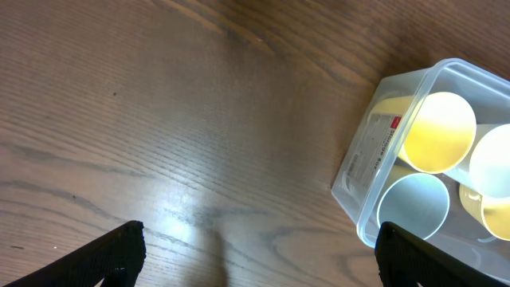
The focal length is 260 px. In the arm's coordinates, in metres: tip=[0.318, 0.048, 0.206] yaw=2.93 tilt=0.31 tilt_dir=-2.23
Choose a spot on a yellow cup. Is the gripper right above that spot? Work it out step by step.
Yellow cup: pixel (488, 208)
Going straight down, the gripper lands at: (230, 140)
Offset right in the image ≈ 0.310 m
Offset up in the image ≈ -0.078 m
Image right, in the arm's axes = (cos(yaw), sin(yaw)) = (cos(2.93), sin(2.93)) = (-0.978, 0.210)
Image up, in the arm's axes = (-sin(yaw), cos(yaw)) = (-0.210, -0.978)
Move = offset right × image right + offset up × image up = 0.310 × (-0.978, 0.210) + (-0.078) × (-0.210, -0.978) = (-0.287, 0.141) m
Target = tip + move = (0.318, 0.048) + (-0.287, 0.141) = (0.031, 0.189) m
Distance to move = √((-0.287)² + 0.141²) = 0.320 m
Lined up (within 0.02 m)? 0.320 ≥ 0.02, so no
